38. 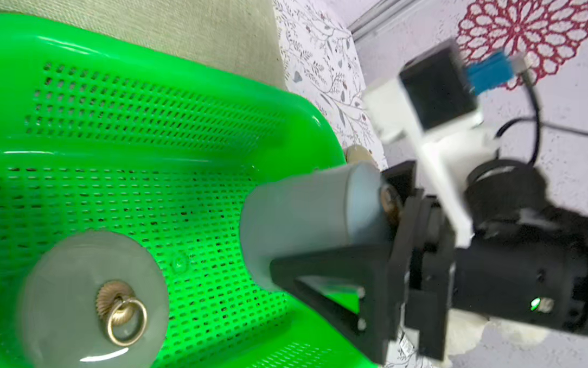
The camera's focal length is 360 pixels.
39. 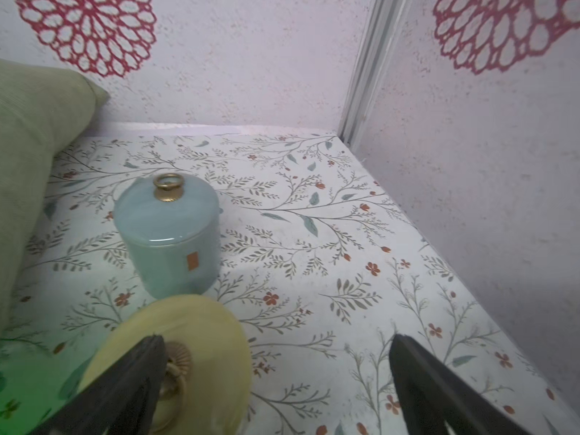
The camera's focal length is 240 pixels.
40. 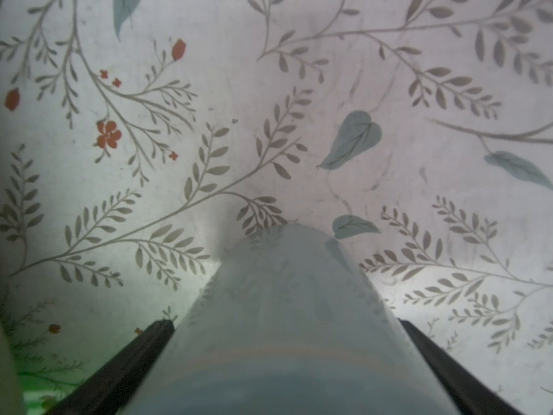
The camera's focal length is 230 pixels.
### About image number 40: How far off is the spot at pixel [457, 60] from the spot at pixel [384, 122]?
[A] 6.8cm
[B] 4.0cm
B

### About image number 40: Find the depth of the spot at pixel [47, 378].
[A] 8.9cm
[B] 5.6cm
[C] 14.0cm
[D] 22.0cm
C

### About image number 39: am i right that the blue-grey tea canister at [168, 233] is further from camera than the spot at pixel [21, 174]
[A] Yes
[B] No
B

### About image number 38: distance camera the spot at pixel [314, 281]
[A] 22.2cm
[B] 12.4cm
A

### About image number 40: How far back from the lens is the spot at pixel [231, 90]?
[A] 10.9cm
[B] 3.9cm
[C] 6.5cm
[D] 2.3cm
A

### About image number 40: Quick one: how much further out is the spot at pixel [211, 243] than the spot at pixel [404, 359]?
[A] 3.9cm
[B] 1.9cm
A

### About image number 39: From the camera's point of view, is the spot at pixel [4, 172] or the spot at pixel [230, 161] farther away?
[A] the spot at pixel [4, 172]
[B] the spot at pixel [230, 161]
B

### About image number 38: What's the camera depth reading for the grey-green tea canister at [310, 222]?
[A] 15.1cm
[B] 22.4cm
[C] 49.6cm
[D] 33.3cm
B

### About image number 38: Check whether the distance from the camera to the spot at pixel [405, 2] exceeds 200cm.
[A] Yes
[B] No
B

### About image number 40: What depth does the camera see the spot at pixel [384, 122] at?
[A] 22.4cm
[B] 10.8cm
B

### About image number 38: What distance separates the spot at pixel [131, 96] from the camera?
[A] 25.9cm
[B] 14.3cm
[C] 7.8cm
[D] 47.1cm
A

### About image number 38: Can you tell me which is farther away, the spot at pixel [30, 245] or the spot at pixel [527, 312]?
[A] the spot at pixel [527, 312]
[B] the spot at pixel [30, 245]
B

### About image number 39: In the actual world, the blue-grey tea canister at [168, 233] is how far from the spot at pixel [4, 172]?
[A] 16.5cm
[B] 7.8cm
A

